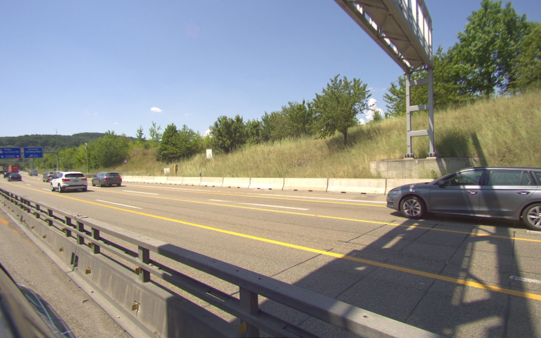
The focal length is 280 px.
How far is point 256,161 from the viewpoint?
92.6 feet

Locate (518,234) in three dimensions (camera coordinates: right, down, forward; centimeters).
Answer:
(537, 138, 599)

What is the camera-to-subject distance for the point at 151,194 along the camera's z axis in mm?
19715

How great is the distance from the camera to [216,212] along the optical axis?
10.4 m

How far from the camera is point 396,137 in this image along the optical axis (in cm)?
1844

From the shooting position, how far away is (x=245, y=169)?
2835 centimetres

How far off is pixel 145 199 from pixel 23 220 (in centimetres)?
838

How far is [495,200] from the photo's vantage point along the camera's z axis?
22.0 ft

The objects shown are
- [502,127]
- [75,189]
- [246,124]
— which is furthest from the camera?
[246,124]

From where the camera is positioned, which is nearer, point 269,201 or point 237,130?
point 269,201

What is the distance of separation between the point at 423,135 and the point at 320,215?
1101cm

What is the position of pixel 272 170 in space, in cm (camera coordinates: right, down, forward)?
(55, 23, 2566)

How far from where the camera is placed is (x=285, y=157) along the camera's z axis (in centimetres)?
2678

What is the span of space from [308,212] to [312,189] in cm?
817

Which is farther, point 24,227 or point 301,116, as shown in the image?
point 301,116

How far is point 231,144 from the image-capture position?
1394 inches

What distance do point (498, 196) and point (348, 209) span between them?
4.58 metres

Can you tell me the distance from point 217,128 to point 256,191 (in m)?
18.2

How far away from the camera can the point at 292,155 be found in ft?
86.6

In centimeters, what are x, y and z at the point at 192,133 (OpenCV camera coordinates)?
(-1683, -764, 6395)

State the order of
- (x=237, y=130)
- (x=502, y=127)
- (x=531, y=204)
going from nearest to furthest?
(x=531, y=204)
(x=502, y=127)
(x=237, y=130)

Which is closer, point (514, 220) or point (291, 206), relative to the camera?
point (514, 220)

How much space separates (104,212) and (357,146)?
17570 mm
